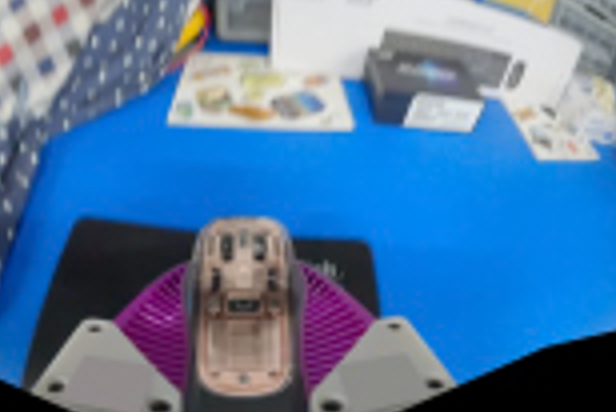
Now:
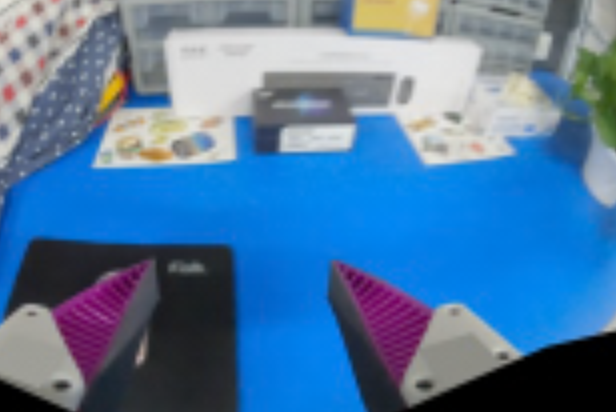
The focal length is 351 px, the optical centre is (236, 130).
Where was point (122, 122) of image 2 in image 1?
[201, 69]
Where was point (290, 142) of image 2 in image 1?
[417, 113]
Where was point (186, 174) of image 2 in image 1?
[290, 139]
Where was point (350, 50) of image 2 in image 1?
[476, 20]
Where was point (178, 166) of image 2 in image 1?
[280, 128]
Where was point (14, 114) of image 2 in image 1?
[64, 43]
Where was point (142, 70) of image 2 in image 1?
[229, 9]
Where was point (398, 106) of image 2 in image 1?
[506, 90]
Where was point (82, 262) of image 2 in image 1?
[156, 255]
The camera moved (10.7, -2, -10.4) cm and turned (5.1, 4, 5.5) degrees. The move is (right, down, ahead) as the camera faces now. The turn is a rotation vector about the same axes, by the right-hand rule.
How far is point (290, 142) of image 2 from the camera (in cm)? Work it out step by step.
Match in image 1: (417, 113)
Lens distortion: too large to triangulate
Depth by eye ≈ 49.1 cm
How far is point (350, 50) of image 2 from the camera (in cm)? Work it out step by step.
Match in image 1: (476, 20)
Lens distortion: too large to triangulate
Depth by eye ≈ 50.5 cm
